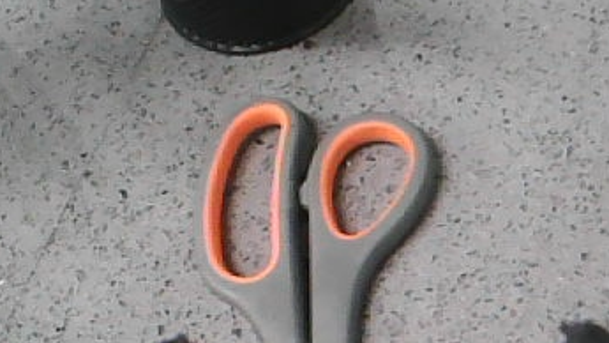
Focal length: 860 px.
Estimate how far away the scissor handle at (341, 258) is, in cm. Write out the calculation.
Actual size ≈ 7.7 cm
Edges: (310, 340), (396, 117)
Apparent size = √((396 - 310)² + (340 - 117)²) = 239 px
Depth = focal length × actual size / apparent size = 860 × 7.7 / 239 = 27.7 cm
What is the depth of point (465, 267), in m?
0.262
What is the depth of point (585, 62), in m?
0.297
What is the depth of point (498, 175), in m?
0.278
